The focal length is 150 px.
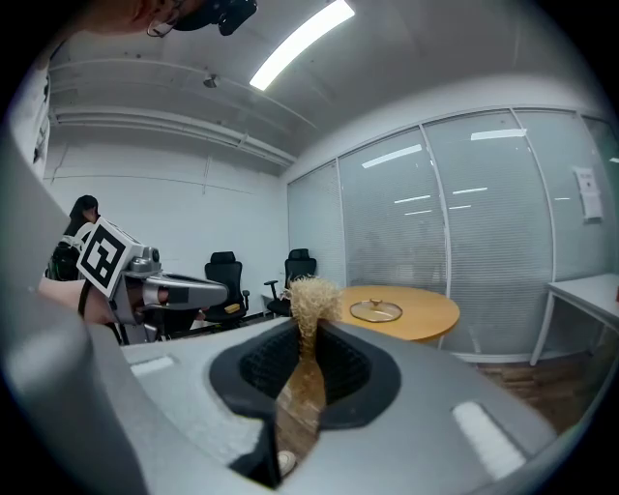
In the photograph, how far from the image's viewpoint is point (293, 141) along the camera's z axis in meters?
2.559

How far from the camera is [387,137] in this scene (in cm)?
137.5

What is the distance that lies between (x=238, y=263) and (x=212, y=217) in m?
0.795

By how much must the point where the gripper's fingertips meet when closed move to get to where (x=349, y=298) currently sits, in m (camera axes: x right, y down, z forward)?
(0.310, 0.345, 0.960)

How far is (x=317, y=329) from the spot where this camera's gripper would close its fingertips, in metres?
0.017

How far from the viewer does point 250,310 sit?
2.127m

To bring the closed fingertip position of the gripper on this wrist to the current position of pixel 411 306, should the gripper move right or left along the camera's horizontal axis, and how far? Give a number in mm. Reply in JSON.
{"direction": "right", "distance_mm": 638}

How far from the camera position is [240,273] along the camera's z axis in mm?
1949

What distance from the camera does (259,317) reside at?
7.279ft

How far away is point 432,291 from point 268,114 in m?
3.601

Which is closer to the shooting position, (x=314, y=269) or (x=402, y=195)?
(x=402, y=195)

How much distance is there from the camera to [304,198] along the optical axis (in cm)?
233.0

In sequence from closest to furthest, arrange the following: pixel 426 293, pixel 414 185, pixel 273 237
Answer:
1. pixel 426 293
2. pixel 414 185
3. pixel 273 237

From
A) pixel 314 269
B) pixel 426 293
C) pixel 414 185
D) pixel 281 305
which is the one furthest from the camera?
pixel 314 269

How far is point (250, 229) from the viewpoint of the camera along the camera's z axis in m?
2.280

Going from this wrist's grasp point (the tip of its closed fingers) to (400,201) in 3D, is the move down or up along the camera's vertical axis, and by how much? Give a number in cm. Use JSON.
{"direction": "up", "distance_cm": 51.8}

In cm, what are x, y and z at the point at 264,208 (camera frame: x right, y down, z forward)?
(-80.4, -67.4, 247.7)

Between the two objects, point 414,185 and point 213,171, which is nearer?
point 414,185

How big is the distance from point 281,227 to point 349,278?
5.085ft

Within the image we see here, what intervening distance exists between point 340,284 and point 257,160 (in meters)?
2.654

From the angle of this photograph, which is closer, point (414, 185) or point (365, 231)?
point (414, 185)

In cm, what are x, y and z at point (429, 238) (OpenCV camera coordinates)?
(112.5, -7.7, 115.0)

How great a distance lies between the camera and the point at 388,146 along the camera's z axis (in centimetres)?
138.2

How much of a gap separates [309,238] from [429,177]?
1.733 metres

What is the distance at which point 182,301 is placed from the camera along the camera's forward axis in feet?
0.417

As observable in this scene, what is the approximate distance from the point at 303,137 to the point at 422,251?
2.680 m

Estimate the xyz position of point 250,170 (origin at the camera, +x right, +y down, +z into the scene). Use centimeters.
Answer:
(-108.1, -136.8, 235.8)
